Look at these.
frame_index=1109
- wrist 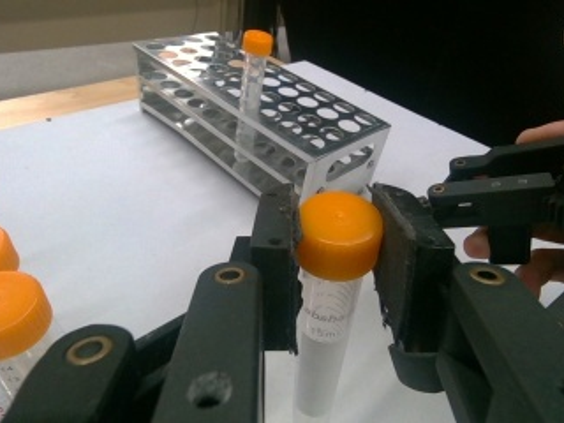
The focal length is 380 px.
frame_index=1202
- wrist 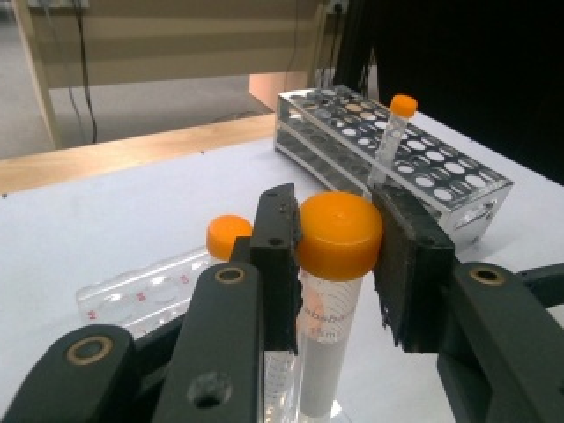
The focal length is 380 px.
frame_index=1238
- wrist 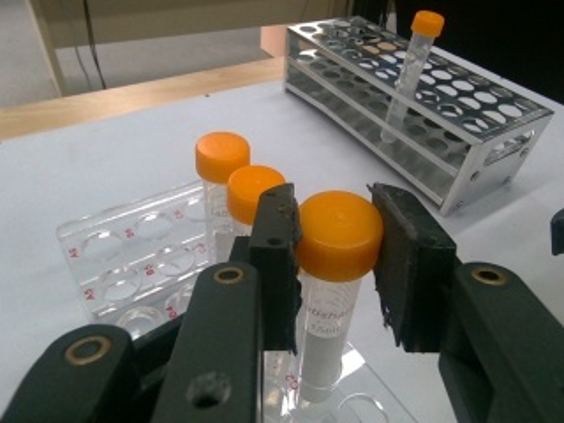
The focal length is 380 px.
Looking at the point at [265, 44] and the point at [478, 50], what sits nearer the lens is the point at [478, 50].
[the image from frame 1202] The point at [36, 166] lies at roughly 43.4cm from the camera.
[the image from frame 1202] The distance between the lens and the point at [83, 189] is 37.9cm.
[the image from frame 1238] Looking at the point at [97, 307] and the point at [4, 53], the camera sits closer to the point at [97, 307].
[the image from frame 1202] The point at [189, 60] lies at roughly 159.3cm from the camera.
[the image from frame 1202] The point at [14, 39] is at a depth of 282.5cm.
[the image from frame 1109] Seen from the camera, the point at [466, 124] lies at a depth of 109.3cm.
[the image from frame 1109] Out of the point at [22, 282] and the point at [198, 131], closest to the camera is the point at [22, 282].
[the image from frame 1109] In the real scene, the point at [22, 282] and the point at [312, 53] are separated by 149.8cm, point to point.
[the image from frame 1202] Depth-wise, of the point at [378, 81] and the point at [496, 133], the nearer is the point at [496, 133].
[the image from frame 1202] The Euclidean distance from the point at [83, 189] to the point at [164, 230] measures 10.1cm.
